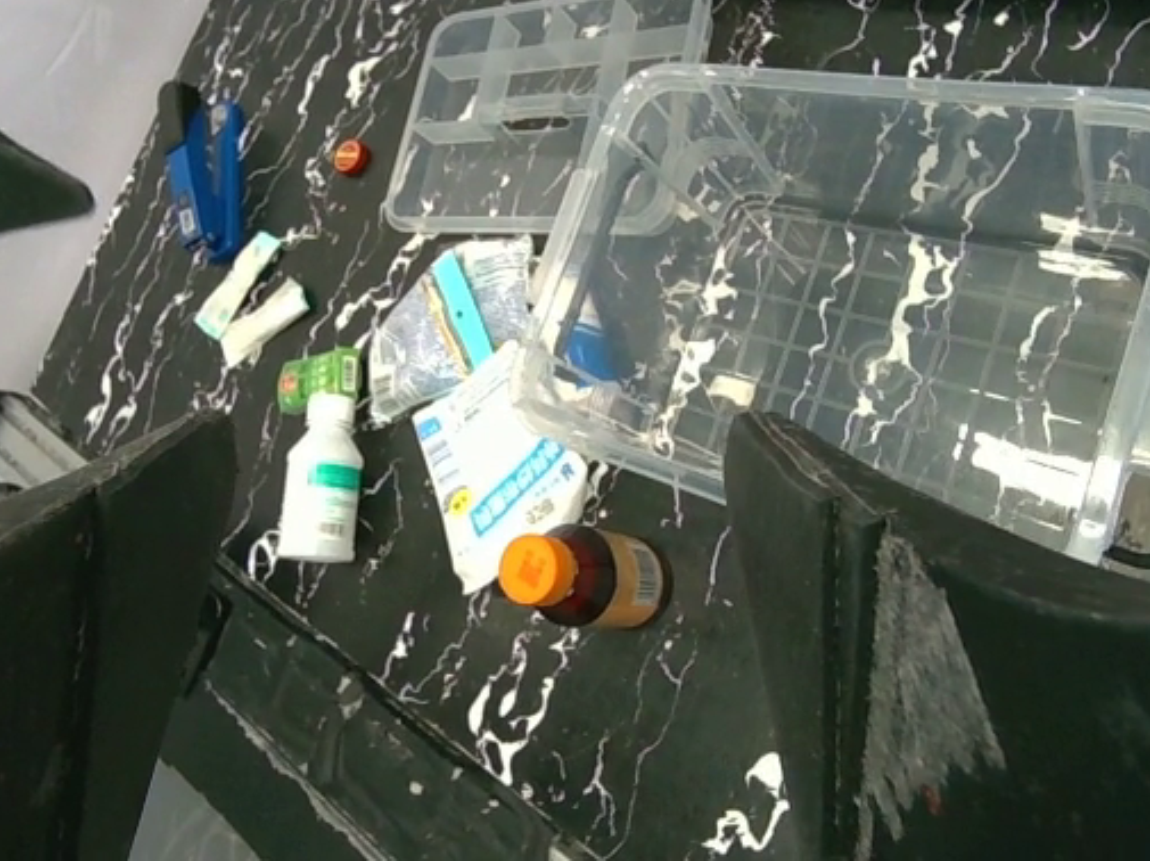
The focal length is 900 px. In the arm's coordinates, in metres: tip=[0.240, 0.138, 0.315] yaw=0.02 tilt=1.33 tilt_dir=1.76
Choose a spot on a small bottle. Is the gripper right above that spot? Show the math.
Small bottle: at (584, 575)
Where the gripper would land: (888, 584)
Error right in the picture ≈ -0.106 m
Error up in the picture ≈ 0.004 m
Picture right, in the arm's axes = (cos(yaw), sin(yaw)) = (cos(0.02), sin(0.02)) = (1.000, 0.020)
Picture up, in the arm's axes = (-sin(yaw), cos(yaw)) = (-0.020, 1.000)
Move = error right · picture right + error up · picture up = -0.106 · (1.000, 0.020) + 0.004 · (-0.020, 1.000) = (-0.106, 0.002) m
Goal = tip + move = (0.240, 0.138) + (-0.106, 0.002) = (0.134, 0.140) m
Length of the move = √((-0.106)² + 0.002²) = 0.106 m
Lined up (within 0.02 m)? 0.106 ≥ 0.02, so no
